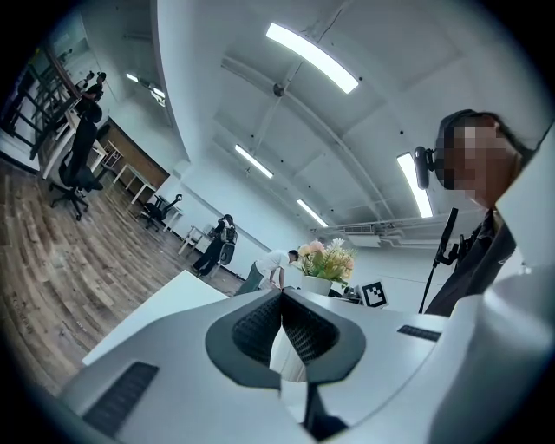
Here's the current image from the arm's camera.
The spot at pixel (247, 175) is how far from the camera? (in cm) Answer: 436.7
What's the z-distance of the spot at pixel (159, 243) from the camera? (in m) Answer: 2.245
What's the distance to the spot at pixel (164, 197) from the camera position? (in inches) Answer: 135.6
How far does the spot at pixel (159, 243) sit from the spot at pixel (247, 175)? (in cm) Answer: 334.5
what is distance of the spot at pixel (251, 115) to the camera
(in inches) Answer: 105.2
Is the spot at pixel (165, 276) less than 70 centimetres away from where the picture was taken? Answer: No.
